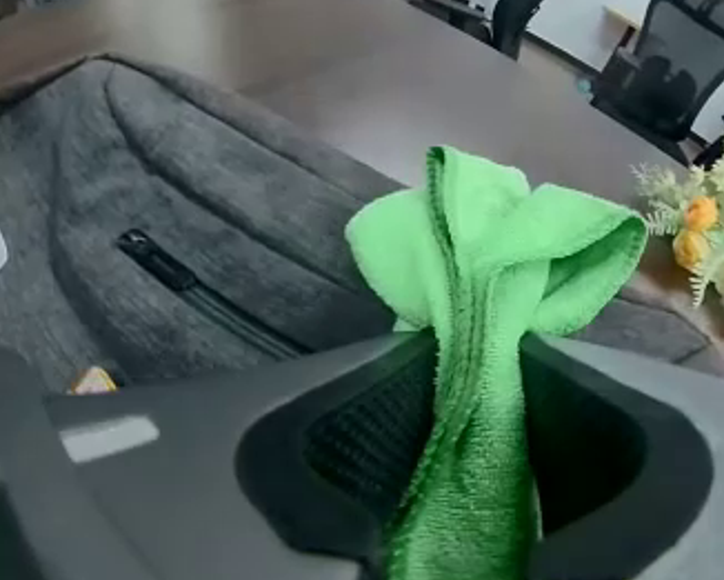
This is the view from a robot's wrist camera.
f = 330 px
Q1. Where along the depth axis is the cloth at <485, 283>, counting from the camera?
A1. Approximately 93 mm.

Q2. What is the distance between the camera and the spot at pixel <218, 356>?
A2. It's 135 mm away.

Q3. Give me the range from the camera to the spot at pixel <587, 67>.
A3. Close to 2081 mm.

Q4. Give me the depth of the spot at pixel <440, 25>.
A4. I'd estimate 414 mm.

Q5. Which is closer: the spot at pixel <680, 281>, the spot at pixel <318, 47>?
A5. The closer one is the spot at pixel <680, 281>.

